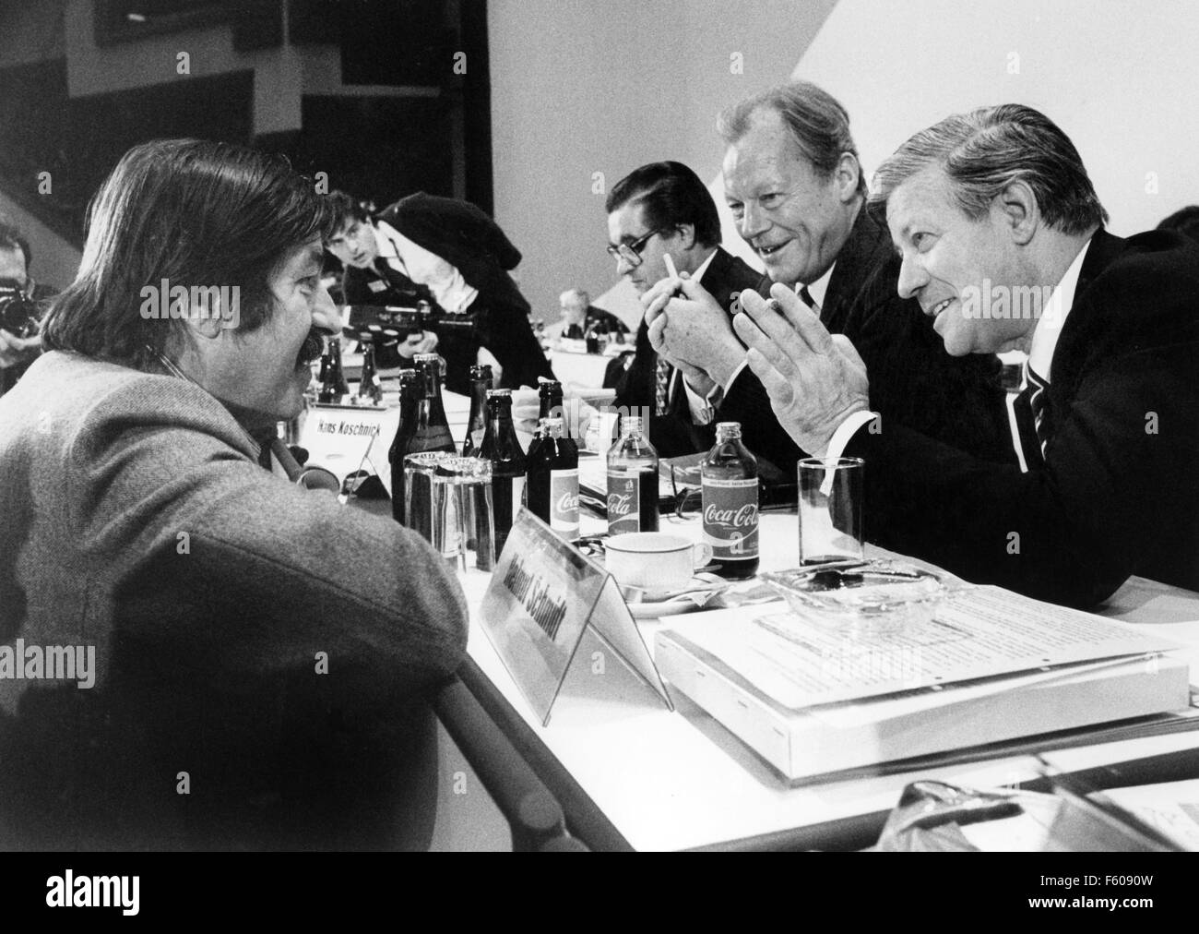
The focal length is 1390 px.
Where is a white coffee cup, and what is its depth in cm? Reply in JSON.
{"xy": [655, 561], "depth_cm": 124.8}
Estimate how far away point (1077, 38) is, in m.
1.649
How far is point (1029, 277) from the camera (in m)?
1.500
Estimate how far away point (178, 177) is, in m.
1.278
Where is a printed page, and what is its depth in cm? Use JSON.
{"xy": [910, 649], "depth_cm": 101.0}
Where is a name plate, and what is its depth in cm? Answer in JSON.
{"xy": [556, 615], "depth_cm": 108.9}
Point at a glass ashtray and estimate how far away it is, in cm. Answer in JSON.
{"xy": [861, 592], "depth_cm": 105.4}
